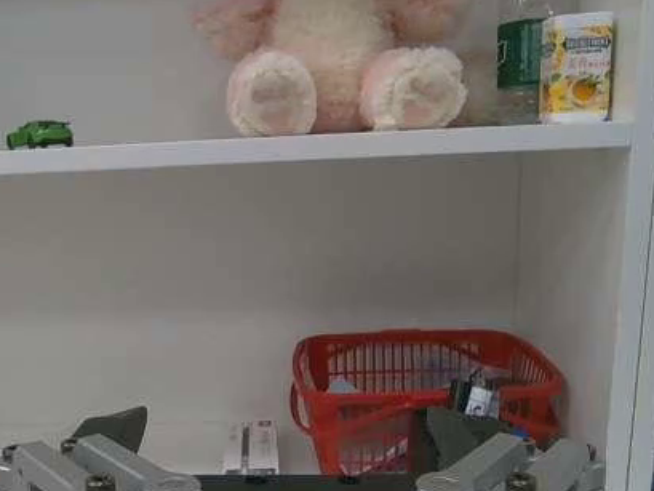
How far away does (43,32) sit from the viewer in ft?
2.228

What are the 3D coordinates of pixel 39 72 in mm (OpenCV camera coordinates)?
(-325, -196, 686)

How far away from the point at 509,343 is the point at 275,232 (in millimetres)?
290

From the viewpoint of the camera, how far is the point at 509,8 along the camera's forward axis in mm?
572

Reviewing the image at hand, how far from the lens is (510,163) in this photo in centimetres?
72.8

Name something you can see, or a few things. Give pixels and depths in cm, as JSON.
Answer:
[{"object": "green toy car", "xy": [42, 133], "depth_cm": 53.2}]

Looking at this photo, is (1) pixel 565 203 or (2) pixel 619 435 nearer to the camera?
(2) pixel 619 435

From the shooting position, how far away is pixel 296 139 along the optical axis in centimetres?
47.5

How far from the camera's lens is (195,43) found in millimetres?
688

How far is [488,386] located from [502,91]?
260 millimetres

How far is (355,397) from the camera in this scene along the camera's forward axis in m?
0.567

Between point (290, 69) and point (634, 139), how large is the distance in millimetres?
256

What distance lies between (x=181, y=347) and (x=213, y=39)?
367mm

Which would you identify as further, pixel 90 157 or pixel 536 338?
pixel 536 338

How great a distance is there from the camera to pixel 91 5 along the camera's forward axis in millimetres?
676

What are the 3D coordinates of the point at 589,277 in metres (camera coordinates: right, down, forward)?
(0.220, 0.028, 0.558)

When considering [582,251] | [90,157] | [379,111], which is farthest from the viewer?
[582,251]

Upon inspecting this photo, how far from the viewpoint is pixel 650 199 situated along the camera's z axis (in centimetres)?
49.4
